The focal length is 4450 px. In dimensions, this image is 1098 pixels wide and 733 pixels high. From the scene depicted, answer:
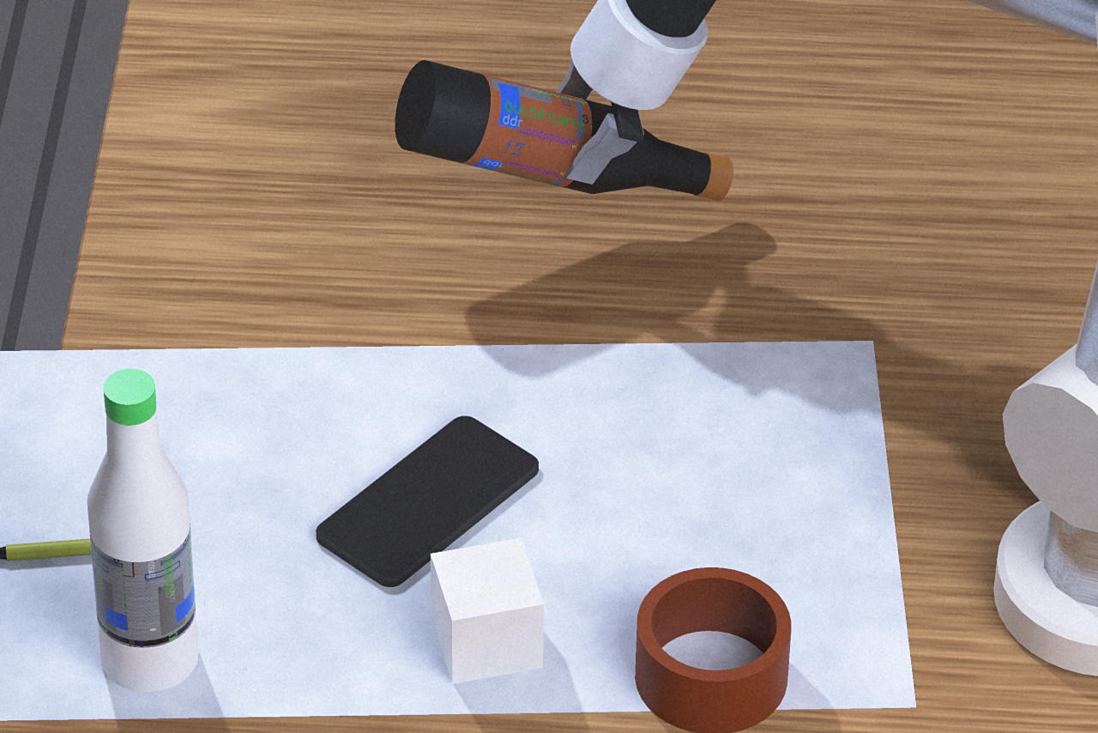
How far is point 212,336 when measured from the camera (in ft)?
9.65

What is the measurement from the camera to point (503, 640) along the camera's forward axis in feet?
8.88

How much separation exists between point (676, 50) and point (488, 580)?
383 millimetres

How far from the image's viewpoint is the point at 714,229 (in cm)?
302.1

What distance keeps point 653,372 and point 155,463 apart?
0.44 meters

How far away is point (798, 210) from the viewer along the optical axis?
303.6 cm

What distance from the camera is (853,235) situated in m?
3.02

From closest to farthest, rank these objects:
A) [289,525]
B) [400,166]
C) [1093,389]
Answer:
[1093,389], [289,525], [400,166]

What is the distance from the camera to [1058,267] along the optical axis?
9.836 feet

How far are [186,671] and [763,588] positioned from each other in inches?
14.00

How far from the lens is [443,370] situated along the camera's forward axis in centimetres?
291.9

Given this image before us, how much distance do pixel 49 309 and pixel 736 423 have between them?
1453 millimetres

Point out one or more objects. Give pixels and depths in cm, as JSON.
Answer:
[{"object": "pen", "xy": [45, 549], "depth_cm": 278.7}]

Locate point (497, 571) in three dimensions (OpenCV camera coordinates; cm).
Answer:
(-3.2, 12.5, 271.2)

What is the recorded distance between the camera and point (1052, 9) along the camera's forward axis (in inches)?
98.41

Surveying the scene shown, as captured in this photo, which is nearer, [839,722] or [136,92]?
[839,722]

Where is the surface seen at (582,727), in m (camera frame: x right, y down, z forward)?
(0.020, 0.219, 2.699)

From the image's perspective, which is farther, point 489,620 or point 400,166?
point 400,166
